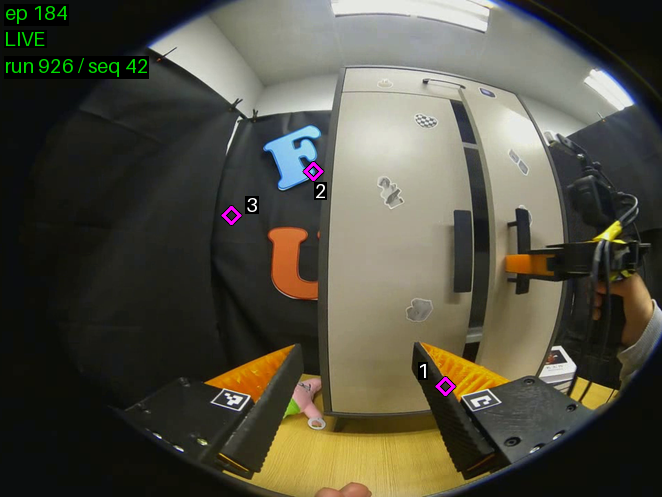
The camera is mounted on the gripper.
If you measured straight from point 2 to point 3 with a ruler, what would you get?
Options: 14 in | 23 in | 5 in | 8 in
14 in
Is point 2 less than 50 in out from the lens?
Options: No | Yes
Yes
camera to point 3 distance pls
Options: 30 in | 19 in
30 in
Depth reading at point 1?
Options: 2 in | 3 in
3 in
